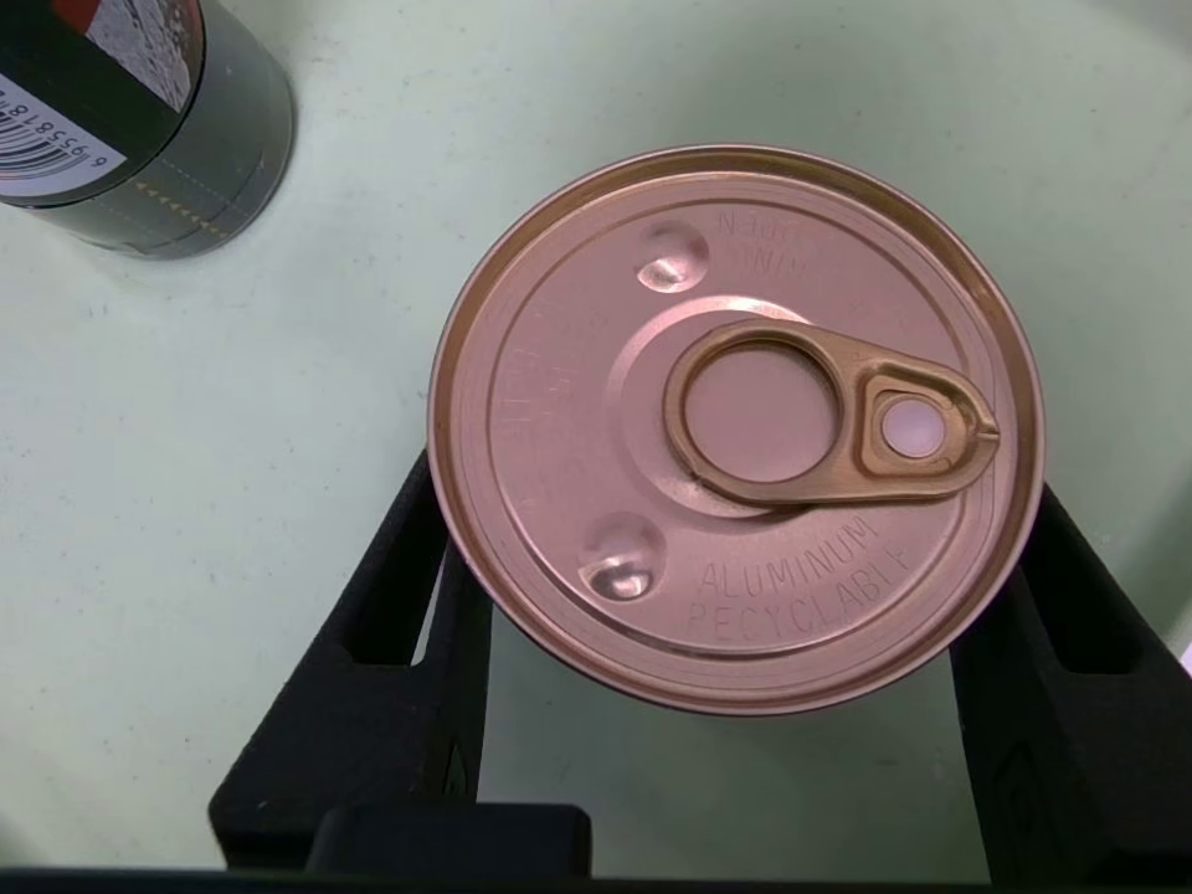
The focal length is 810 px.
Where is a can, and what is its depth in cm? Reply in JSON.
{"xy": [736, 407], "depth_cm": 8.4}
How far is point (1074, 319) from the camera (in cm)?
11.2
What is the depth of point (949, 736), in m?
0.111
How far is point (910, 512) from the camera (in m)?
0.083
